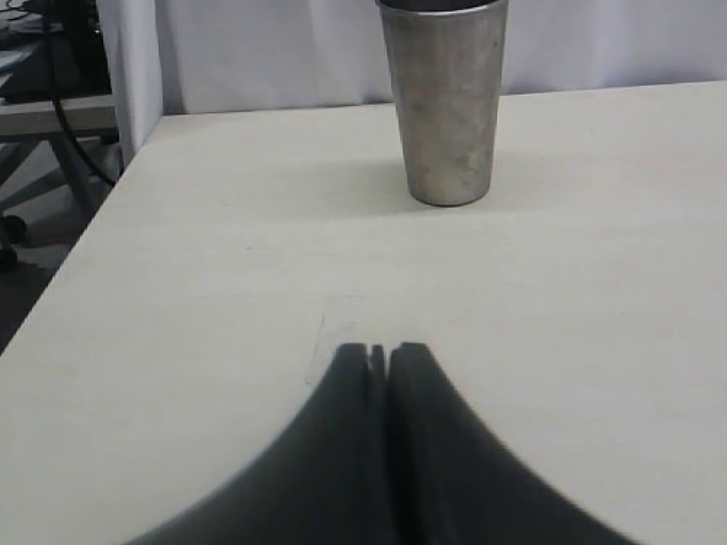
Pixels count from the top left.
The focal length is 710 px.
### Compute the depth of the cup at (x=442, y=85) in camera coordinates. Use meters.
0.451 m

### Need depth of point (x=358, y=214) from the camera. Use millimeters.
520 mm

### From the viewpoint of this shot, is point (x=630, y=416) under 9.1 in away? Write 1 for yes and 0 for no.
0

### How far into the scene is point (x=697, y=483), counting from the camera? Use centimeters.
31.5 cm

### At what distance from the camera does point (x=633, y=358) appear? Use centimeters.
37.8 cm

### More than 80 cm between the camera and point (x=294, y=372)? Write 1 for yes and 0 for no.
0

